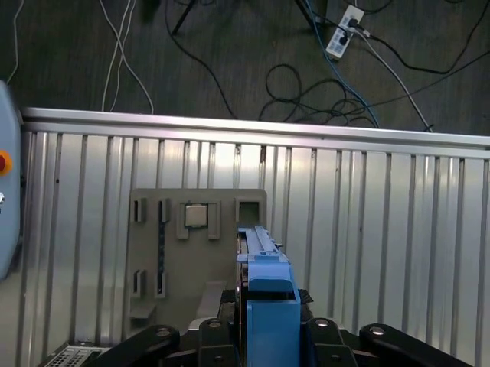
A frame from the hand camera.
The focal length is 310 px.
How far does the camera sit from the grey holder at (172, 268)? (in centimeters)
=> around 46.3 centimeters
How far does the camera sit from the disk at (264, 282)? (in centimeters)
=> around 12.4 centimeters
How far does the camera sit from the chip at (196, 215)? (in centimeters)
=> around 45.6 centimeters
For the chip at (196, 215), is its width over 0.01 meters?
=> yep
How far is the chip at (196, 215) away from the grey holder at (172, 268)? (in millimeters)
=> around 90 millimeters
